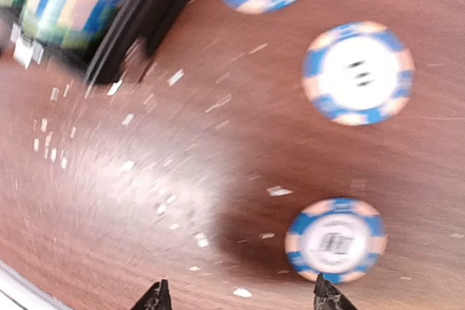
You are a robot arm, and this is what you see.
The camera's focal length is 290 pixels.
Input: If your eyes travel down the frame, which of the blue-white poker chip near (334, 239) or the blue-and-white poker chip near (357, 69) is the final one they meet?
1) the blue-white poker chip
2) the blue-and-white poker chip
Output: 1
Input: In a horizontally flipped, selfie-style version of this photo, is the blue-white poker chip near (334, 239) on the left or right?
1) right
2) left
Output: 2
